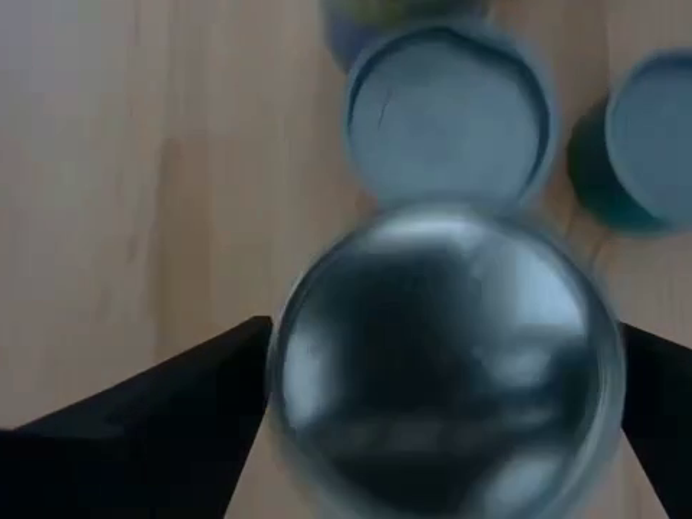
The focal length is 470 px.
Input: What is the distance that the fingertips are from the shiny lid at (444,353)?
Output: 25 millimeters
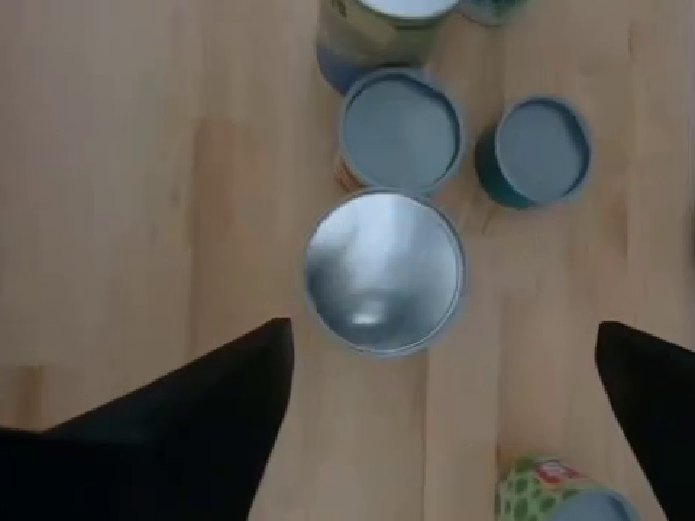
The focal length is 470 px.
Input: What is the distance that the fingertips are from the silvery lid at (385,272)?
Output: 86 millimeters
